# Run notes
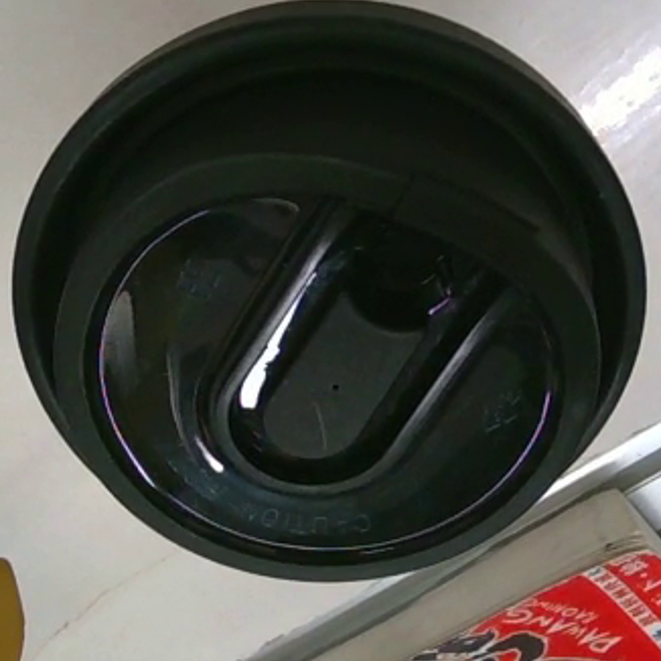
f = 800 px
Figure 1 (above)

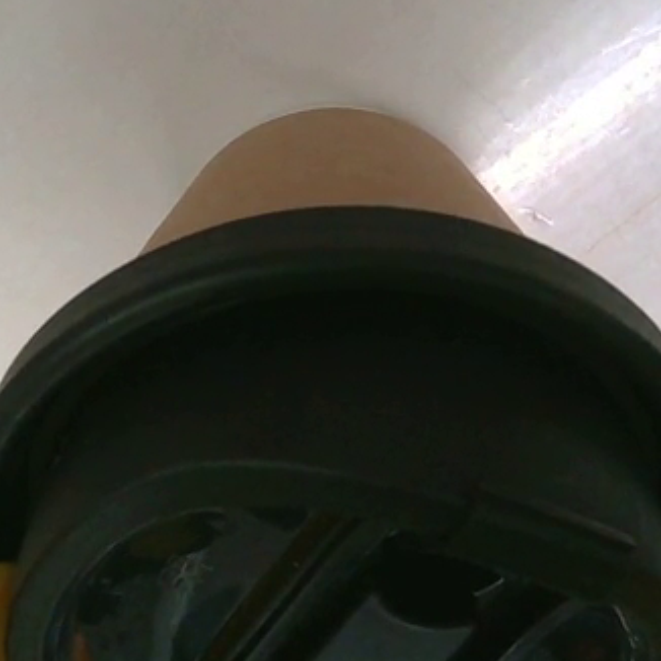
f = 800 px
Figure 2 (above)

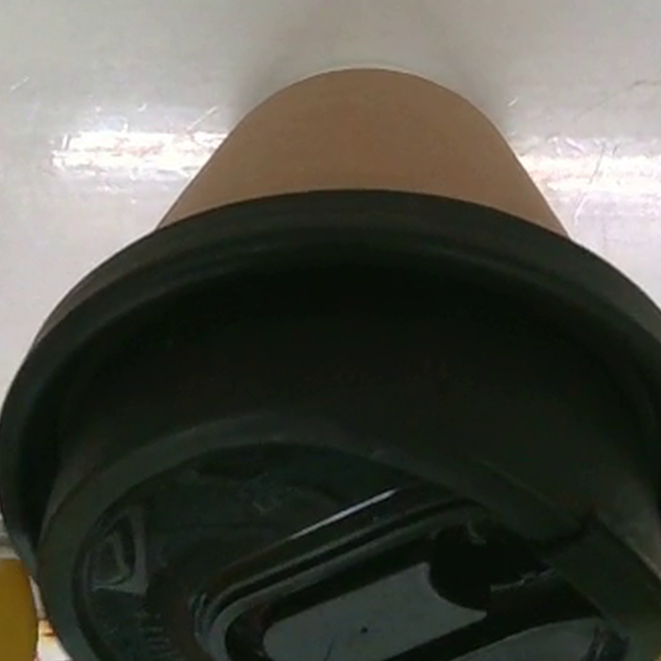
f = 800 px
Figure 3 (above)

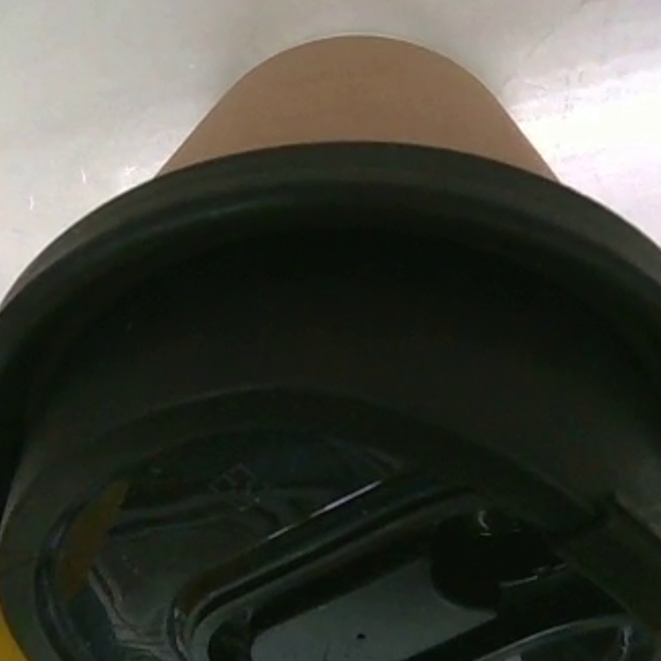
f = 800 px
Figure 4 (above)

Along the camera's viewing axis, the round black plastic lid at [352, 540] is 7.7 centimetres out.
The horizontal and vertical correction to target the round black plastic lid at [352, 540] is 0.0 centimetres to the right and 1.8 centimetres up.
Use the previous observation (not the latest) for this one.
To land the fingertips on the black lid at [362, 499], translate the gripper 0.1 centimetres to the right, 2.2 centimetres up and 0.8 centimetres back.
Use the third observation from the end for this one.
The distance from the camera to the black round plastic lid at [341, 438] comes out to 6.7 centimetres.
